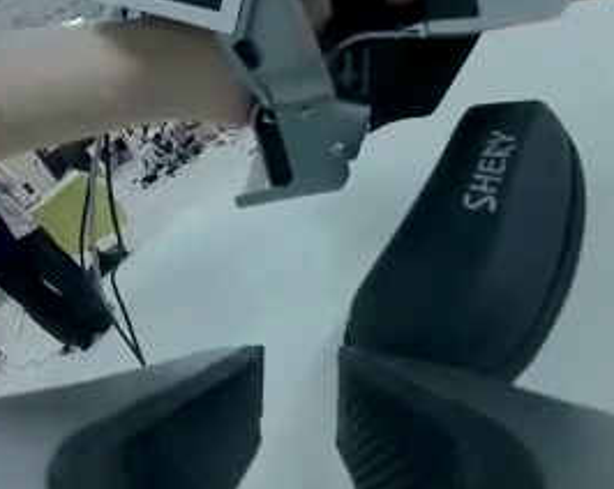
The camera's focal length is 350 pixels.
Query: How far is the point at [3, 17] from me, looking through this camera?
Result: 291.2 centimeters
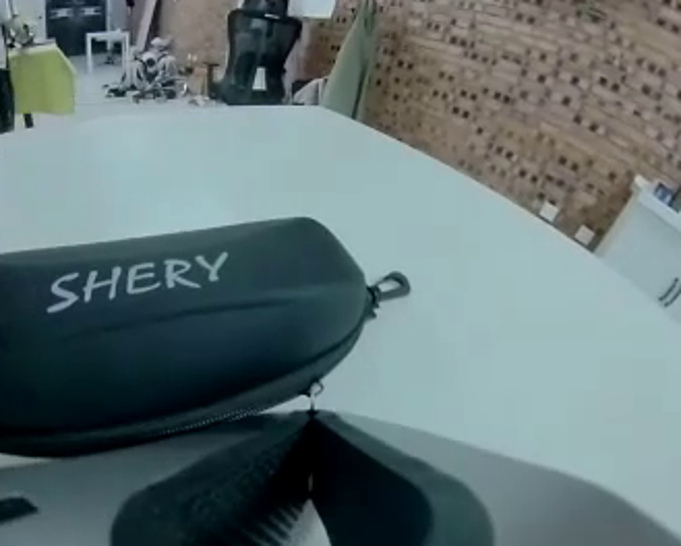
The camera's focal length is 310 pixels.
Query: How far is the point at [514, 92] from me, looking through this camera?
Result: 157.4 centimeters
